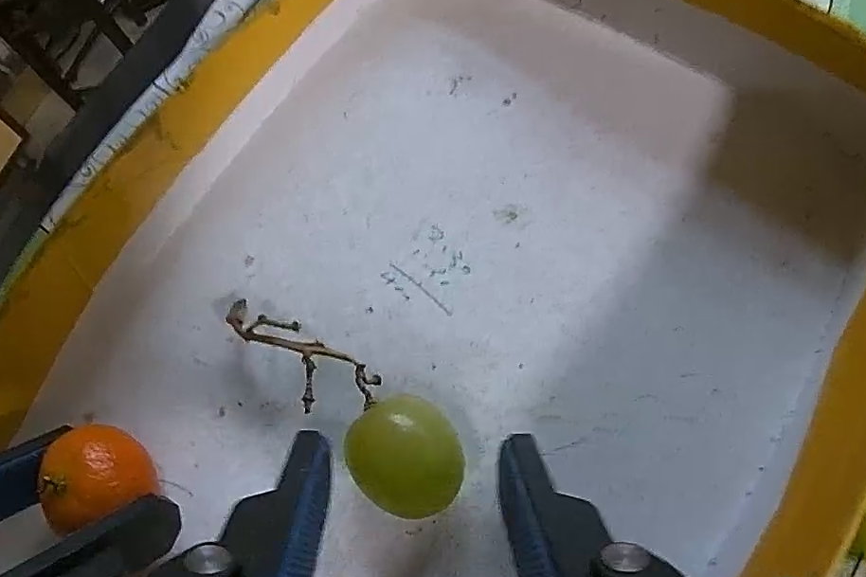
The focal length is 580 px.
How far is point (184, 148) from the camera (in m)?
0.164
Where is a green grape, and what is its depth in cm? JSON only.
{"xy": [402, 448], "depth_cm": 11.0}
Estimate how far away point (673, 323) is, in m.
0.138
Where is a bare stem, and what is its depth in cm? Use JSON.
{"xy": [254, 333], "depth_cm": 16.0}
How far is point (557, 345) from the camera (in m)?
0.143
